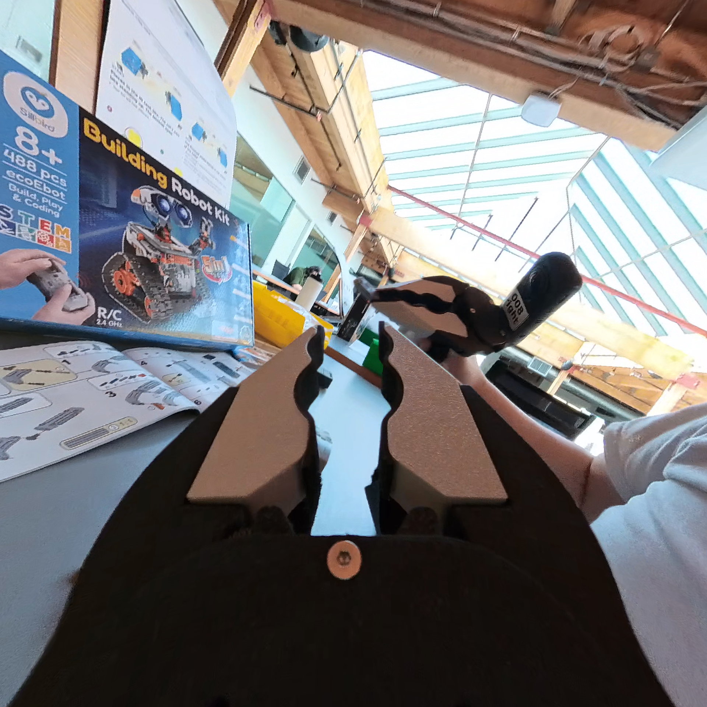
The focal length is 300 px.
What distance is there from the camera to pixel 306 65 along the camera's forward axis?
3919 millimetres

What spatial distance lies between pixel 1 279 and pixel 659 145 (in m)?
3.268

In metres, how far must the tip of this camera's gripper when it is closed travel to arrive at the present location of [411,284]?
0.159

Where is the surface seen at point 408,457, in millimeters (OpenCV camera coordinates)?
(13, 25, 72)

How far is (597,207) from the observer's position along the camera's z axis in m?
4.990

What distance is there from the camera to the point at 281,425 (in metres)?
0.081

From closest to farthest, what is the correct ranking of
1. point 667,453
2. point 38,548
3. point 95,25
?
point 38,548
point 667,453
point 95,25

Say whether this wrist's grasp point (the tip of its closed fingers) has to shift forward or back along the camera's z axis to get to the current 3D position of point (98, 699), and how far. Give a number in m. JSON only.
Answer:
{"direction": "back", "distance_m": 0.115}

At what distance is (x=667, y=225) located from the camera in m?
4.327

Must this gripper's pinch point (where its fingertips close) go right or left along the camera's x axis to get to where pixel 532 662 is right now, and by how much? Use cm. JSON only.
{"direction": "right", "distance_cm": 2.5}

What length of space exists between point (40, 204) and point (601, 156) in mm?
6199

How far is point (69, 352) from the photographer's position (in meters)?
0.263

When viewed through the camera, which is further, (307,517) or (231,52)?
(231,52)

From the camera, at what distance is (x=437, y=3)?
2.163 meters

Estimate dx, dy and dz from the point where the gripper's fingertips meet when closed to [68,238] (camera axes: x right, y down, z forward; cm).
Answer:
(-26.1, -9.2, 11.9)

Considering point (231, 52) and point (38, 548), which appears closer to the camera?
point (38, 548)

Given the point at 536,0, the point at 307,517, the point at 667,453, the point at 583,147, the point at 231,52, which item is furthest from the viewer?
the point at 583,147

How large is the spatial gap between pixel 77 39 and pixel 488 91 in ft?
9.614

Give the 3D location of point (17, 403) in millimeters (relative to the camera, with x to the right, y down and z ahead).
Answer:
(-227, 34, 200)

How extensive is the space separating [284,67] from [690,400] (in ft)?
26.614

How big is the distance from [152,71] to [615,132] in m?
2.961

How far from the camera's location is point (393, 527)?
0.810 feet

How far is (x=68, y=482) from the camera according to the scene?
0.175 metres

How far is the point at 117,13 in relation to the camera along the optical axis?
14.00 inches

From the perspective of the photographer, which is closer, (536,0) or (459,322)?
(459,322)

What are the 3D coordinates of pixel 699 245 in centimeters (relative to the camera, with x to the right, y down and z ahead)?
(479.6, -149.5, 411.6)

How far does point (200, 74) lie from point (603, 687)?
76.0 cm
